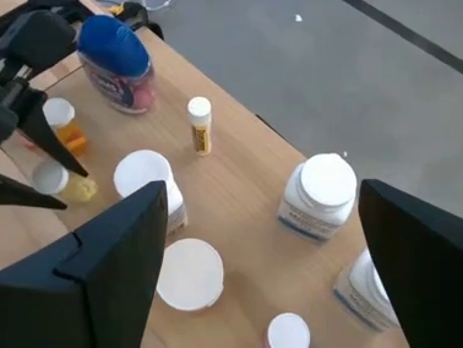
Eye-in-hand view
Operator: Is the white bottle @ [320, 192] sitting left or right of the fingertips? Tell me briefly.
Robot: Going by the photo, right.
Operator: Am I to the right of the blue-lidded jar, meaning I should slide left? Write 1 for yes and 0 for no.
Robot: 1
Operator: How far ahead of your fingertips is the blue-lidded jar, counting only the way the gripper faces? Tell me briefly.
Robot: Approx. 22.6 centimetres.
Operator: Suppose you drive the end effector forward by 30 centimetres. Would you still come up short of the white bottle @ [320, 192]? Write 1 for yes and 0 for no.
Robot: 0
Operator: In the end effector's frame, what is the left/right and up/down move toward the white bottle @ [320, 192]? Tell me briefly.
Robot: Move 4.8 centimetres right and 7.9 centimetres down.
